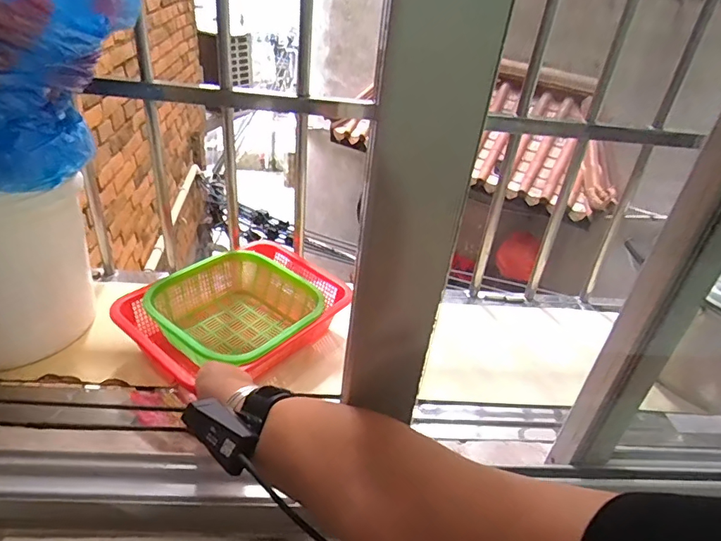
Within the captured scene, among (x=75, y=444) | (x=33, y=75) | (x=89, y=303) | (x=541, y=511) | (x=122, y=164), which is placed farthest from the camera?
(x=122, y=164)

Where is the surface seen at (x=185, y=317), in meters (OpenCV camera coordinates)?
(-0.272, 0.073, 0.741)

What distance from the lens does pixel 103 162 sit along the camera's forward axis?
1.568 metres

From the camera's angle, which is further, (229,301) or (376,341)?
(229,301)

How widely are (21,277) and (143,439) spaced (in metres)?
0.262

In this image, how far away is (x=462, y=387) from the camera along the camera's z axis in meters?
0.695

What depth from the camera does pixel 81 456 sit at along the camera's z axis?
527 millimetres

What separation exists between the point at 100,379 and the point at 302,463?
437mm

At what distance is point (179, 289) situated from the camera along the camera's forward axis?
73.5 centimetres

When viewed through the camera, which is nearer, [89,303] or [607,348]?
[607,348]

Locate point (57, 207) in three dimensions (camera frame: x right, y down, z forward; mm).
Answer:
(-383, -80, 602)

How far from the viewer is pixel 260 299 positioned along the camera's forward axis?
0.799m

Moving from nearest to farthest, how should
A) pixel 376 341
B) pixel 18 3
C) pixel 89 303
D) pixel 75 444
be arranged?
pixel 376 341
pixel 18 3
pixel 75 444
pixel 89 303

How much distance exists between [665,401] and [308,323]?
0.566 meters

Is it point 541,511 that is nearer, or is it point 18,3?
point 541,511

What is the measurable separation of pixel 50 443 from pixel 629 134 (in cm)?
93.4

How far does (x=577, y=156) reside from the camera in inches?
31.28

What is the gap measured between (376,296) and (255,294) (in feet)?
1.599

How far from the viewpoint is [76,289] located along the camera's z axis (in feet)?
2.234

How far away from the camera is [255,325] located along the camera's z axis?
2.471 feet

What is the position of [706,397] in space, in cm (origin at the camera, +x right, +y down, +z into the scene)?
(52.0, 19.1, 71.6)

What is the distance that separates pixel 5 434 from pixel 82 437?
0.088 metres

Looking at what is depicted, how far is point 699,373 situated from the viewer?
70.3cm
